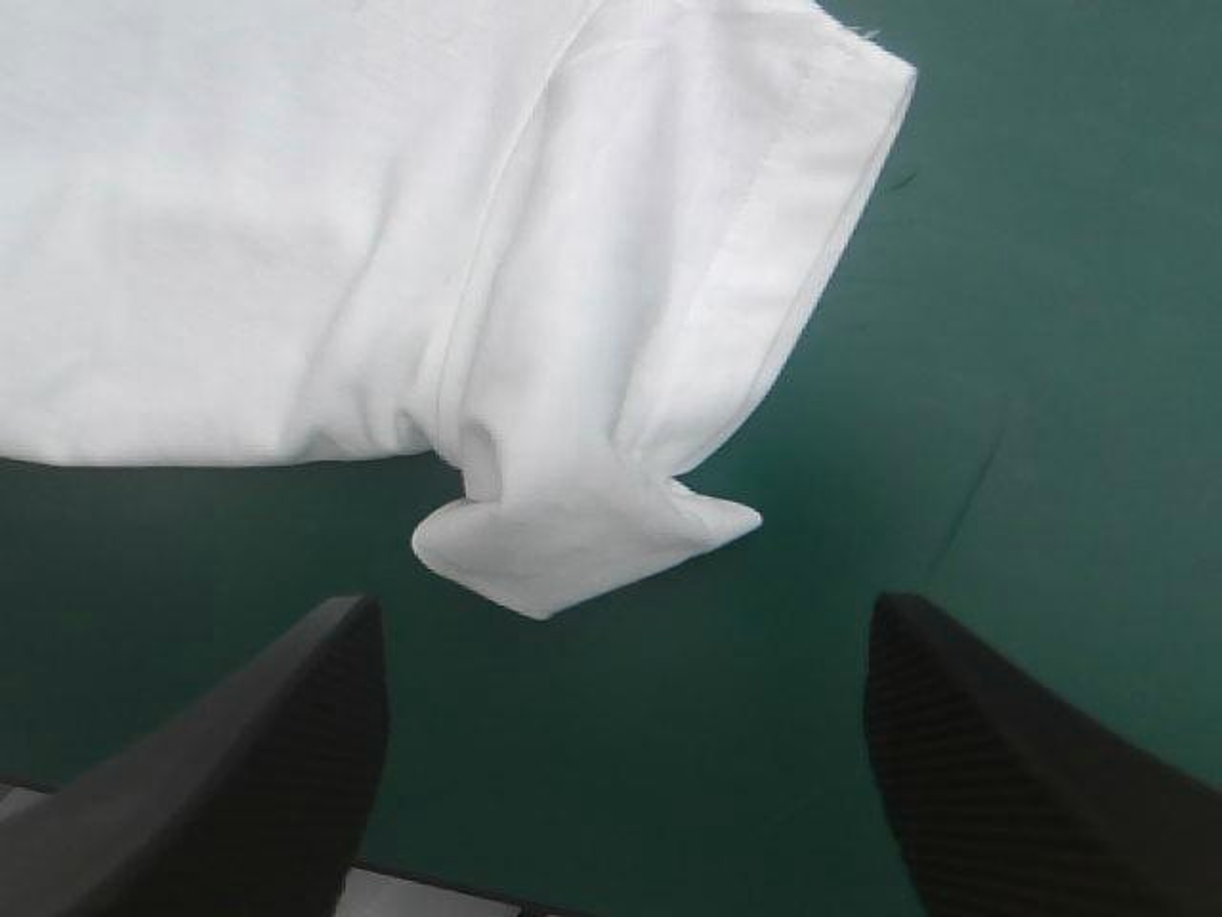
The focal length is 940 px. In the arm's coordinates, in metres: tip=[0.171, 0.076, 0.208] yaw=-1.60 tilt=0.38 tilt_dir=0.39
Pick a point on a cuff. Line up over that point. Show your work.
Cuff: at (575, 543)
Going straight down, the gripper lands at: (683, 544)
Gap right in the picture ≈ -0.025 m
Gap up in the picture ≈ 0.000 m
Picture right, in the arm's axes = (cos(yaw), sin(yaw)) = (cos(-1.60), sin(-1.60)) = (-0.029, -1.000)
Picture up, in the arm's axes = (-sin(yaw), cos(yaw)) = (1.000, -0.029)
Move = gap right × picture right + gap up × picture up = -0.025 × (-0.029, -1.000) + 0.000 × (1.000, -0.029) = (0.001, 0.025) m
Goal = tip + move = (0.171, 0.076) + (0.001, 0.025) = (0.172, 0.101) m
Distance to move = √(0.001² + 0.025²) = 0.025 m
Lined up to begin with (within 0.02 m)? 0.025 ≥ 0.02, so no
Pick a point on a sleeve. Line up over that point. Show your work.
Sleeve: at (764, 232)
Going straight down, the gripper lands at: (683, 544)
Gap right in the picture ≈ 0.018 m
Gap up in the picture ≈ 0.079 m
Picture right, in the arm's axes = (cos(yaw), sin(yaw)) = (cos(-1.60), sin(-1.60)) = (-0.029, -1.000)
Picture up, in the arm's axes = (-sin(yaw), cos(yaw)) = (1.000, -0.029)
Move = gap right × picture right + gap up × picture up = 0.018 × (-0.029, -1.000) + 0.079 × (1.000, -0.029) = (0.078, -0.020) m
Goal = tip + move = (0.171, 0.076) + (0.078, -0.020) = (0.249, 0.056) m
Distance to move = √(0.078² + (-0.020)²) = 0.081 m
Lined up to begin with (within 0.02 m)? 0.081 ≥ 0.02, so no
